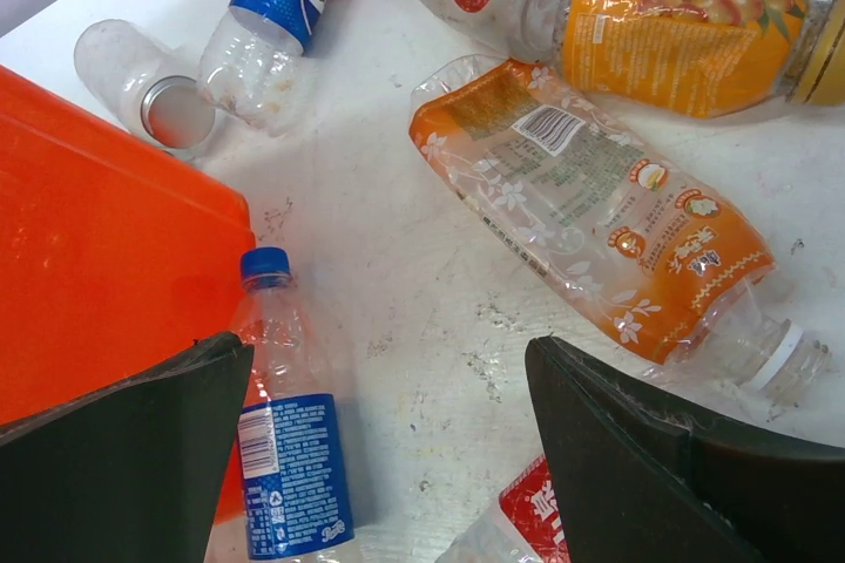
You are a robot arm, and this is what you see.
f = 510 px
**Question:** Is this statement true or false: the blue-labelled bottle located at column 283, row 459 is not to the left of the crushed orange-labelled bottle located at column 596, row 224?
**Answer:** False.

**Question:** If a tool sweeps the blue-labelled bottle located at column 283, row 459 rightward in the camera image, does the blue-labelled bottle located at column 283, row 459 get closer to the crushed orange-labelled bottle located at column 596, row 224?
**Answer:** Yes.

